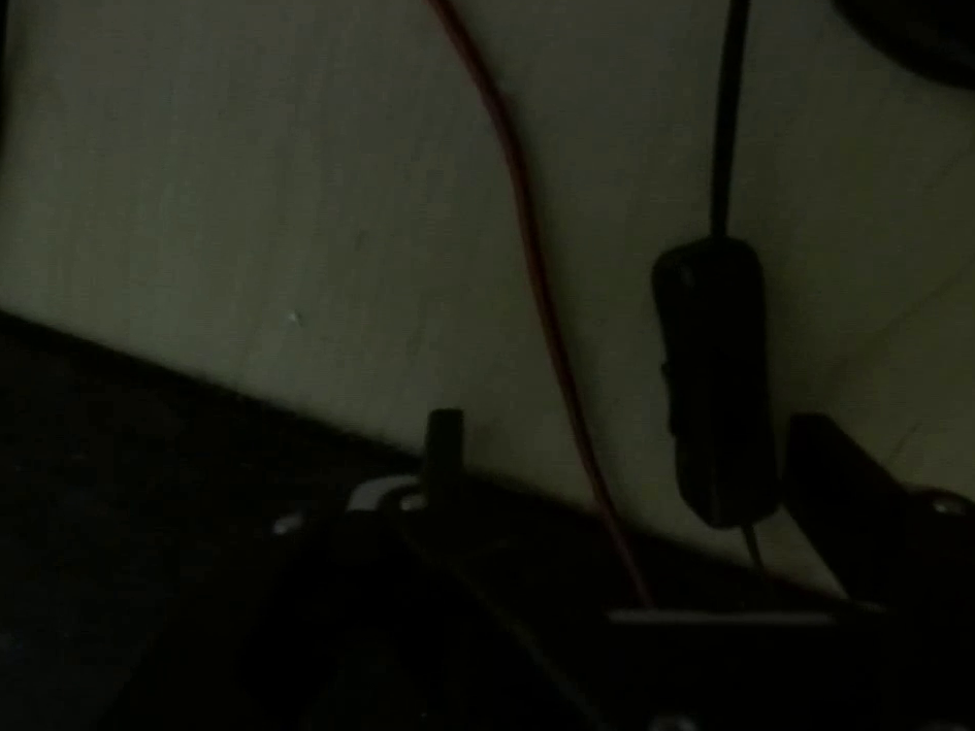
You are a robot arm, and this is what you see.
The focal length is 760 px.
1. Determine the physical width of the black inline switch.
(A) 3.6 cm
(B) 1.9 cm
(B)
2. What length does the black inline switch have?
(A) 9.1 cm
(B) 6.0 cm
(B)
3. Depth to the black inline switch, please.
(A) 20.1 cm
(B) 14.0 cm
(C) 28.7 cm
(D) 9.8 cm
(B)
